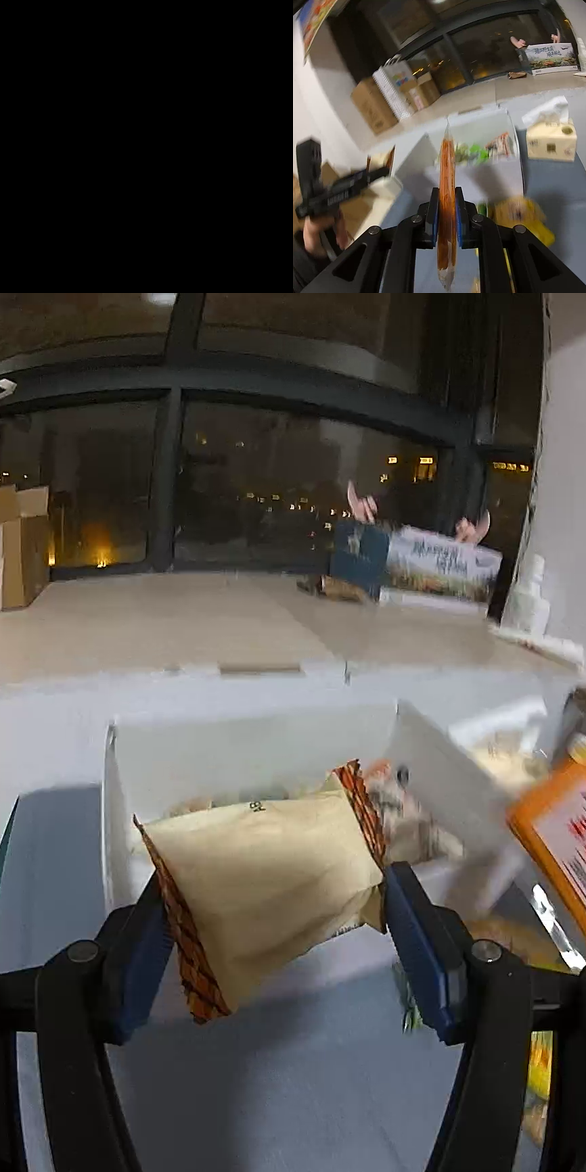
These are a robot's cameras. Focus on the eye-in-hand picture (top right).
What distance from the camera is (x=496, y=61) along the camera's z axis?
0.744 meters

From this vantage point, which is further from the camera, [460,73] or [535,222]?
[460,73]

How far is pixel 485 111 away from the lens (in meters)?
0.434

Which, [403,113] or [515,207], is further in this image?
[403,113]

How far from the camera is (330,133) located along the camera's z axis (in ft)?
3.090

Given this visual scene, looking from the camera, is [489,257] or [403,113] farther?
[403,113]

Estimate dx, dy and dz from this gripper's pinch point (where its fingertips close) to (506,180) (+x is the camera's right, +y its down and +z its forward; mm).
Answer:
(112, 13, 92)

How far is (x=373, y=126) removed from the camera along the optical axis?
0.963m

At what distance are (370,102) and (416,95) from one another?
31.4cm

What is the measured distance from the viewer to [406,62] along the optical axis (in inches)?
37.37

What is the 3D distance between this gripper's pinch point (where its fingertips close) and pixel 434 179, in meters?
0.159

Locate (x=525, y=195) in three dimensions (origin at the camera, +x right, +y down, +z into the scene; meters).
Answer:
(0.178, 0.101, 0.236)

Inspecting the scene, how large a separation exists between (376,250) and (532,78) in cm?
71.7

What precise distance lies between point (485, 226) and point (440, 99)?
93.6 cm

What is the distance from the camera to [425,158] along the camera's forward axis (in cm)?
45.2

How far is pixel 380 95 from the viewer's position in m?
0.835

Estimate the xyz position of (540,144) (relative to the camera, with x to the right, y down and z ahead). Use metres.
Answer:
(0.236, -0.008, 0.264)

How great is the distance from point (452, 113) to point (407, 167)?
25.3 centimetres

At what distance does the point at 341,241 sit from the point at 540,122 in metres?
0.476

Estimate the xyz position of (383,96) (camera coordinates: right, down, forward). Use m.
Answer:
(-0.382, -0.344, 0.851)

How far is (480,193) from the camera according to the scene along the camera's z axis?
263 mm

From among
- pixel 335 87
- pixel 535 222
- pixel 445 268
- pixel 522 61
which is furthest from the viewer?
pixel 335 87

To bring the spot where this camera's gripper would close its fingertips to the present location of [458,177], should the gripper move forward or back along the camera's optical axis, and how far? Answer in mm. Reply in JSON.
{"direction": "forward", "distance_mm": 128}

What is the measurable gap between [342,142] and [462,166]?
43.32 inches

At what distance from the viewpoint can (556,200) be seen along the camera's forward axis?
0.184m

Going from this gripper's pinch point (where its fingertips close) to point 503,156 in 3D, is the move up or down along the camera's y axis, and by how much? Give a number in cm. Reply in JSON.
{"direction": "up", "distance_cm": 2.5}

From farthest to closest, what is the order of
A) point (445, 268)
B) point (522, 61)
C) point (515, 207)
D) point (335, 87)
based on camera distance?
point (335, 87) > point (522, 61) > point (515, 207) > point (445, 268)
